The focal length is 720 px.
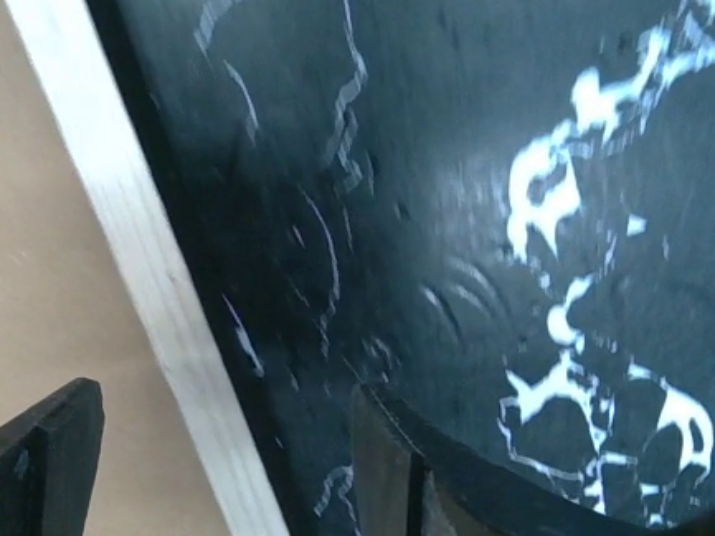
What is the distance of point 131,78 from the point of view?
0.158m

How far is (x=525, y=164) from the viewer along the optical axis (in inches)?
6.63

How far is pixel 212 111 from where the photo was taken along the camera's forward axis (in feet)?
0.530

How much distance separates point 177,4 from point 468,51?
63 millimetres

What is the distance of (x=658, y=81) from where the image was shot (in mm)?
163

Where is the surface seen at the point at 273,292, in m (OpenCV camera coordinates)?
(-0.021, 0.006, 0.177)

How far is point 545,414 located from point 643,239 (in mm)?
50

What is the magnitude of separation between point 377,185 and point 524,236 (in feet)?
0.120

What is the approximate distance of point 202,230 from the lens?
0.171m

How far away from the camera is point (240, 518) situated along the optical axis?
0.179 meters

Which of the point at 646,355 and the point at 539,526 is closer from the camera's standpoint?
the point at 539,526

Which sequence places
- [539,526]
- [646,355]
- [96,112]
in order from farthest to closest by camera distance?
1. [646,355]
2. [96,112]
3. [539,526]

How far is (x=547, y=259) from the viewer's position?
17.7 centimetres

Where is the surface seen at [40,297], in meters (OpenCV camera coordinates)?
(-0.077, 0.007, 0.165)

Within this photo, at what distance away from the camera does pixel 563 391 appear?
18.9 centimetres

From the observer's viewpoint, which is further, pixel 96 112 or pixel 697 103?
pixel 697 103

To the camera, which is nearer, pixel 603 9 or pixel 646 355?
pixel 603 9

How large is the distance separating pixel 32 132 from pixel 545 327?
130mm

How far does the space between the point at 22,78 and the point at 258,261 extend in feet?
0.222

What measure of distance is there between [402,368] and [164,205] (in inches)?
2.90

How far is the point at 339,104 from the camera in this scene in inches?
6.39

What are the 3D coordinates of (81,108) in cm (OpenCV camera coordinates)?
(-5.7, -3.3, 14.3)

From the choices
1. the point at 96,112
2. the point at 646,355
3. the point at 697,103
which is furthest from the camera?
the point at 646,355
